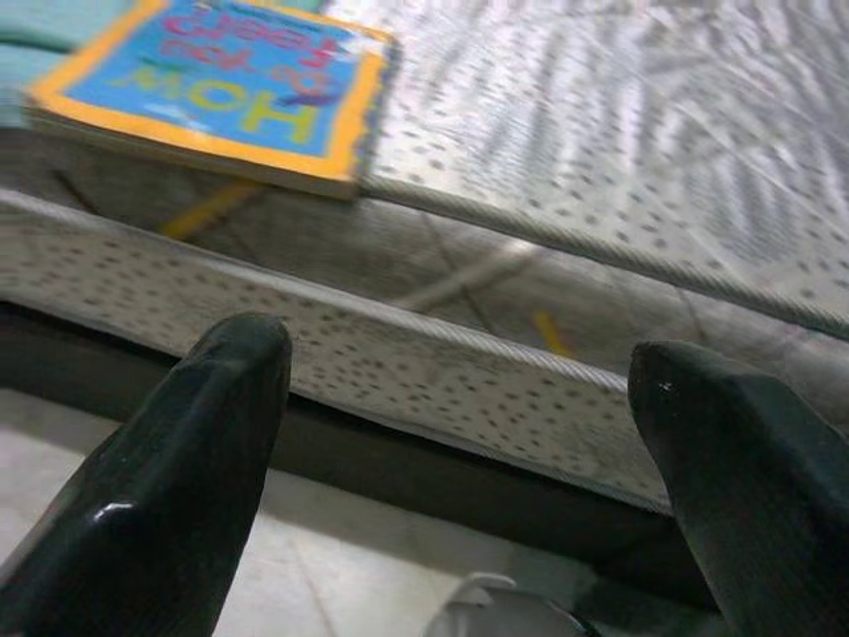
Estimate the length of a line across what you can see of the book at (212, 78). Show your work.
True span ≈ 17.1 cm
Endpoints: (83, 49), (376, 115)
Span in the image = sqrt((376 - 83)^2 + (115 - 49)^2) = 300 px
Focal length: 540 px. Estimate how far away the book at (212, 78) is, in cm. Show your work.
Depth = focal length * true span / span in the image = 540 * 17.1 / 300 = 30.8 cm
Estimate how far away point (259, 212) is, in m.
0.301
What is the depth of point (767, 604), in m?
0.064
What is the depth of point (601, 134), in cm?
36.4
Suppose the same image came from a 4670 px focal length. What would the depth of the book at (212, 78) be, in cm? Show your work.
Depth = focal length * true span / span in the image = 4670 * 17.1 / 300 = 266.2 cm
